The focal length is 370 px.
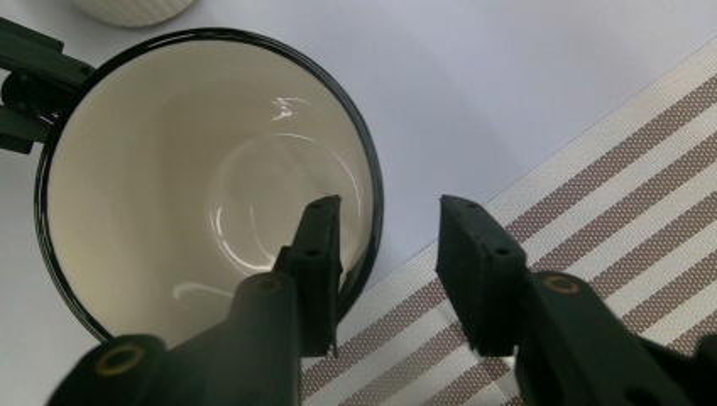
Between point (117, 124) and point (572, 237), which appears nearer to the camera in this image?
point (117, 124)

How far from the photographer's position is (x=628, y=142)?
18.4cm

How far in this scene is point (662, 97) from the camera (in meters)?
0.185

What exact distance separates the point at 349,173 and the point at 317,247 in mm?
109

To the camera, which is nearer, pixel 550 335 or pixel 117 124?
pixel 550 335

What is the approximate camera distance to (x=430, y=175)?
0.187m

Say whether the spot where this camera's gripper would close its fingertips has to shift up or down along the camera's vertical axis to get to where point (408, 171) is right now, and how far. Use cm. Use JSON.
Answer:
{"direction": "up", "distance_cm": 2.2}

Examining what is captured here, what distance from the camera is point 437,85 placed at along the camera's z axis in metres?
0.190

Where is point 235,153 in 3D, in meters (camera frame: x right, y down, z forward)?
(-0.059, -0.024, 0.179)

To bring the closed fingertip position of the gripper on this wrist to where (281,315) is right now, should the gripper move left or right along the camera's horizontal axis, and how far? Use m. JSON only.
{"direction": "left", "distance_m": 0.022}

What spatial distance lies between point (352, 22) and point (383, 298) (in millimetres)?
144

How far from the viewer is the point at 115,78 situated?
11.8 cm

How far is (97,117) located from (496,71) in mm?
177

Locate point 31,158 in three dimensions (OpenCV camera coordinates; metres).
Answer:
(-0.174, -0.024, 0.194)

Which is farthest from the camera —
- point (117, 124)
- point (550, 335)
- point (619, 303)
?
point (619, 303)

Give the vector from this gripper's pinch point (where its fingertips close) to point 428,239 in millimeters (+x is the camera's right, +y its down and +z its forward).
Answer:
(27, 12, 73)

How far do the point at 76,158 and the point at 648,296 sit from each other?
0.825ft

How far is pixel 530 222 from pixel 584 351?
5.56 inches

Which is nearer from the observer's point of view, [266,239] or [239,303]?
[239,303]

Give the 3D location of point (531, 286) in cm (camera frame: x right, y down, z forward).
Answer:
(3.3, 1.6, 7.0)

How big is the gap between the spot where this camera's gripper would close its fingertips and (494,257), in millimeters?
45

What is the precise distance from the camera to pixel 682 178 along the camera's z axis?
0.182 metres

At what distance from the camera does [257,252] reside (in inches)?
7.23

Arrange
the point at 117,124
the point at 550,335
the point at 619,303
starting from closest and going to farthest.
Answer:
the point at 550,335, the point at 117,124, the point at 619,303

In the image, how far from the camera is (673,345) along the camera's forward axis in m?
0.177

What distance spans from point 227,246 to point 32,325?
0.112 m

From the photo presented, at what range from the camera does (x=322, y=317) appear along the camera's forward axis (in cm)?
7.8
